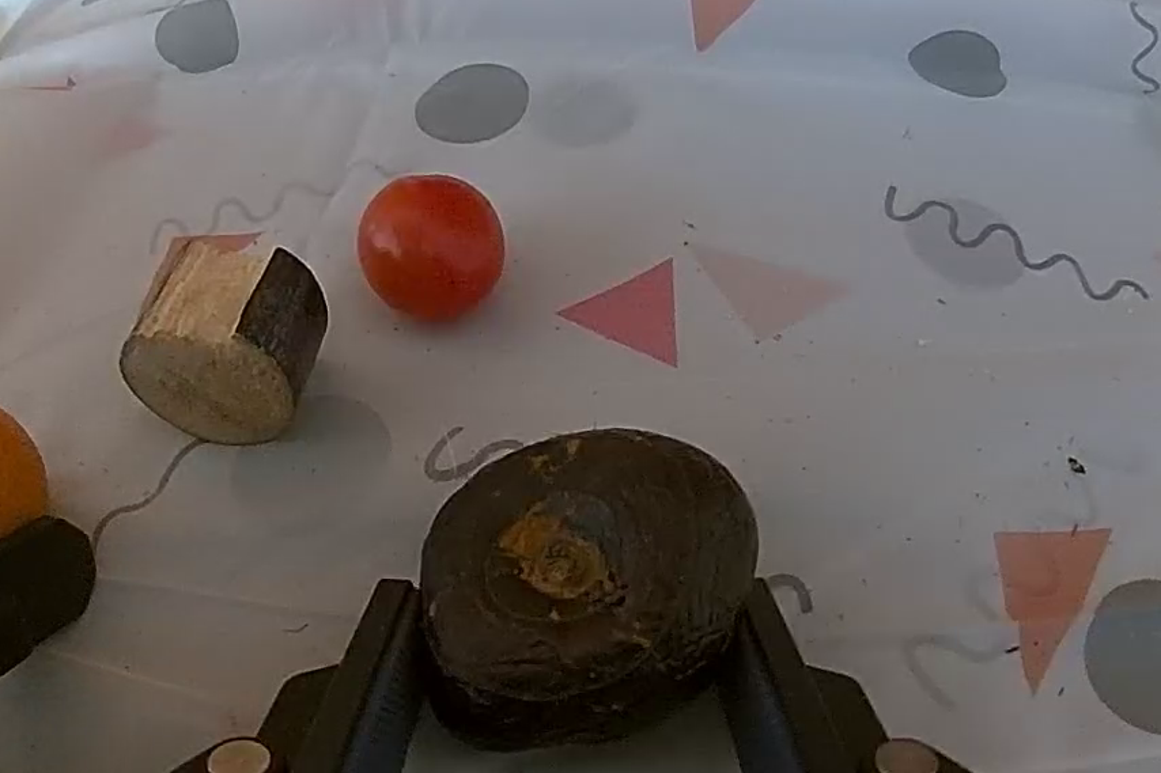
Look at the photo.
Tell me how far it is between the dark brown fruit at pixel [590, 568] and the red tomato at pixel [432, 237].
Roughly 7.8 cm

Is the red tomato small enough across to fit a 6 cm opening? Return a boolean.
True

Exceeds 3 cm in width: the dark brown fruit at pixel [590, 568]? Return a boolean.
True

camera to the red tomato distance pls
Roughly 15.7 cm

How far does the camera sit from the dark brown fruit at pixel [590, 568]?
Roughly 10.4 cm

